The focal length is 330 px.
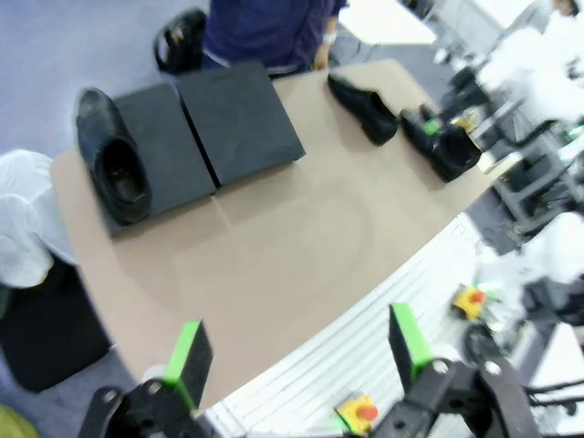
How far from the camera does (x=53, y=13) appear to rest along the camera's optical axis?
1833 millimetres

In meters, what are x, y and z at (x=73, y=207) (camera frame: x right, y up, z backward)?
(-0.438, 0.035, -0.553)

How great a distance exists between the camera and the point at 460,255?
1028mm

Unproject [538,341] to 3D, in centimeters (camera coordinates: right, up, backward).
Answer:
(193.5, -92.5, -201.0)

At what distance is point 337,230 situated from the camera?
0.740 m

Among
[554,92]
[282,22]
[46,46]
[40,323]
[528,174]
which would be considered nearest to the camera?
[554,92]

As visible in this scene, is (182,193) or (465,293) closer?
(182,193)

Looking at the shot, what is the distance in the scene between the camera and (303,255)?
2.255 ft

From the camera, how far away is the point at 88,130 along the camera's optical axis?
0.479 m

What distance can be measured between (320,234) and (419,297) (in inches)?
16.01

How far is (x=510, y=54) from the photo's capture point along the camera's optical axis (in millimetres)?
496

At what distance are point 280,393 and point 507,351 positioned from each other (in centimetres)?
77.2

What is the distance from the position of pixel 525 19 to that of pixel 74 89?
4.457m

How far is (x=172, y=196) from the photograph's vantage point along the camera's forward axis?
1.869 feet

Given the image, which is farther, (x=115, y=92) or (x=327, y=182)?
(x=115, y=92)

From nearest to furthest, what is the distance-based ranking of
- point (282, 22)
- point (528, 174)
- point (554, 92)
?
point (554, 92) → point (282, 22) → point (528, 174)

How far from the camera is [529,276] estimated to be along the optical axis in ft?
2.677

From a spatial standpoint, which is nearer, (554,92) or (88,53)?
(554,92)

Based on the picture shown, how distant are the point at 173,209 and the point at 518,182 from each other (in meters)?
2.765

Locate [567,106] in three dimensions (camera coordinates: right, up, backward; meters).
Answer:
(0.517, 0.226, -0.445)

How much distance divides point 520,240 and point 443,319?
2.104m

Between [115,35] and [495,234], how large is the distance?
129.81 inches

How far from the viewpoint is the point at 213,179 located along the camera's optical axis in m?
0.641
